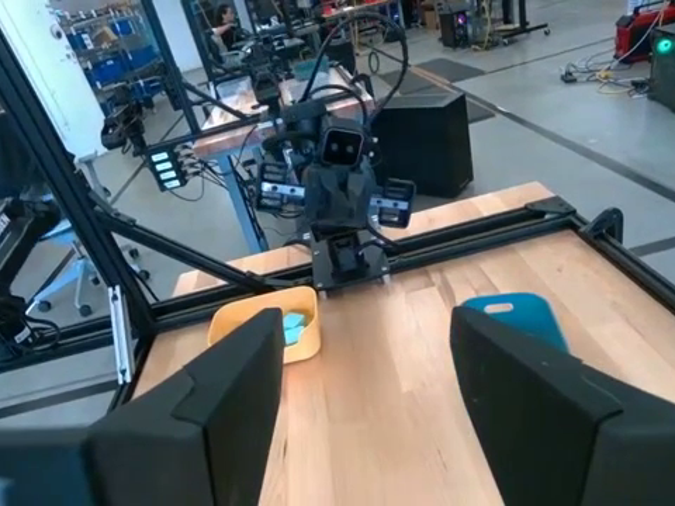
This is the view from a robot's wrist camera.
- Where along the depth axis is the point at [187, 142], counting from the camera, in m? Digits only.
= 1.93
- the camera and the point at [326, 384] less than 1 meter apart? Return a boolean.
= True
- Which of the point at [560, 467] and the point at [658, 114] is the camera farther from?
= point at [658, 114]
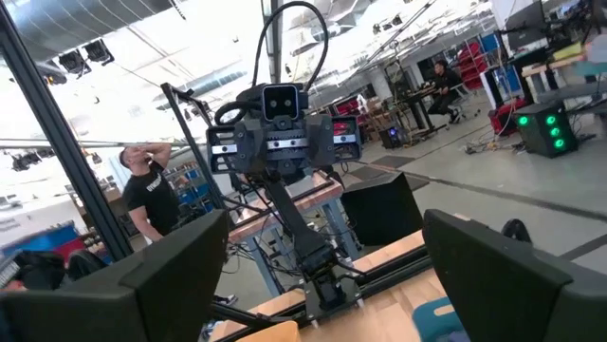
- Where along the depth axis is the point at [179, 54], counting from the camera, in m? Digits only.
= 4.10
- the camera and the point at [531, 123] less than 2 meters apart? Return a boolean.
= False
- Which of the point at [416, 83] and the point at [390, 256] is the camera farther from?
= point at [416, 83]
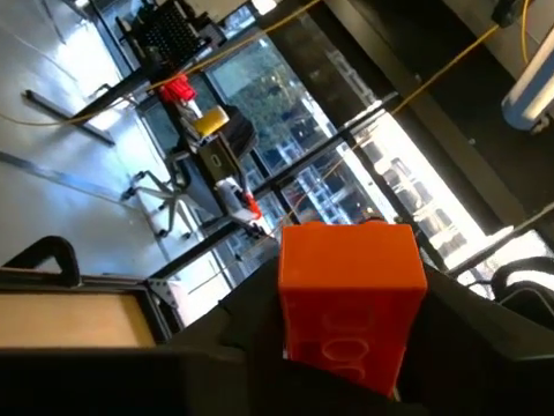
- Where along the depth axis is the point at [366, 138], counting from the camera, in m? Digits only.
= 3.54
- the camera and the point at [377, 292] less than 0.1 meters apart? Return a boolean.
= True
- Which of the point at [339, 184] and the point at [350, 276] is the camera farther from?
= point at [339, 184]
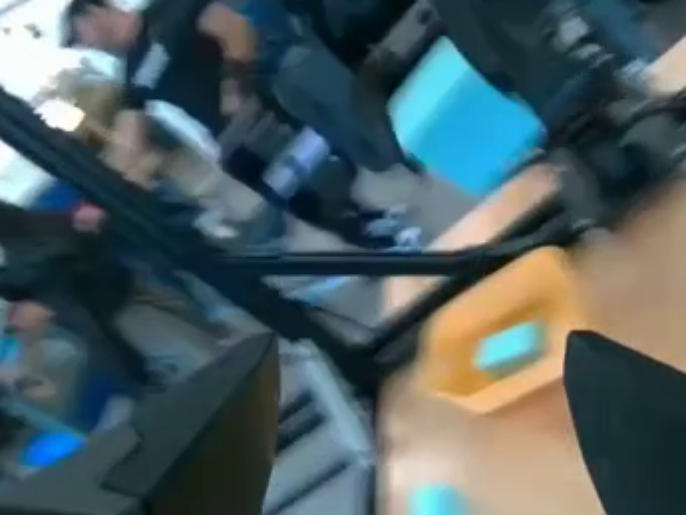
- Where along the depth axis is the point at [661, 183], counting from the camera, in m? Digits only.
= 0.57
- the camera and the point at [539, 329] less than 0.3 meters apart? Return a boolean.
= False
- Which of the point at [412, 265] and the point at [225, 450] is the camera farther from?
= point at [412, 265]
